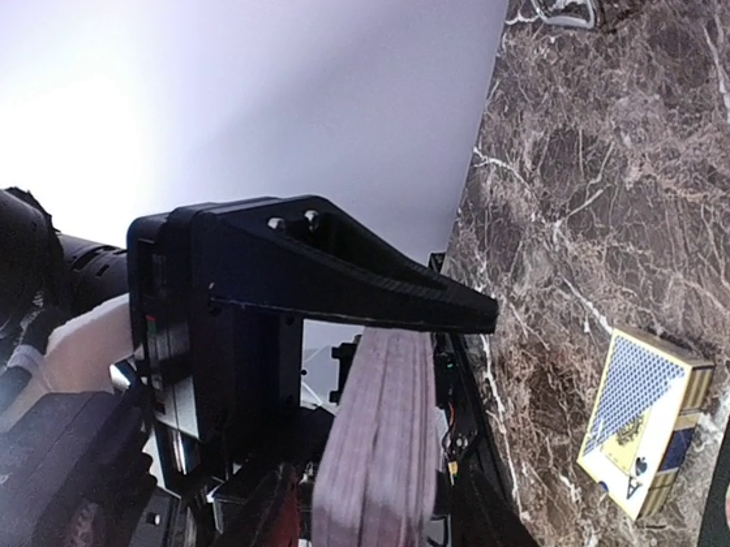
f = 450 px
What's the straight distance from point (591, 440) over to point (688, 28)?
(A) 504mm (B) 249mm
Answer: B
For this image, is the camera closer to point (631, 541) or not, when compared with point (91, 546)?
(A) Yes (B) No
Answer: B
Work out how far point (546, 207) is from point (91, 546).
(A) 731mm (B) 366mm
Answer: B
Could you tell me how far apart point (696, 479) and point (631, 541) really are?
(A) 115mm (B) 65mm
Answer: B
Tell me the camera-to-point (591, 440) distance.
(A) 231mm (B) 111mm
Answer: A
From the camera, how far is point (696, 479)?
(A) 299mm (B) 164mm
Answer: B
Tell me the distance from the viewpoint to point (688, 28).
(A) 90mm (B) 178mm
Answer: B
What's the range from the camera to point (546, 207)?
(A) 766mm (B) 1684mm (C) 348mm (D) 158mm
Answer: C
